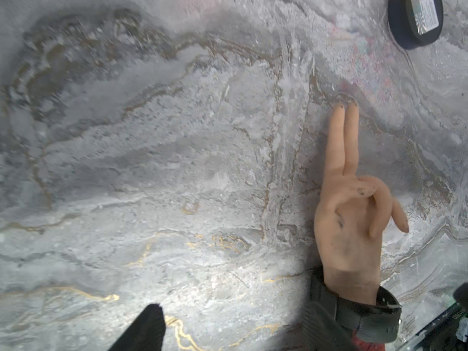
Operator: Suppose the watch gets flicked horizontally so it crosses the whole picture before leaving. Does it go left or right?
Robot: Left.
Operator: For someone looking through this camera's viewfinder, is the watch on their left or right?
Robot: Right.
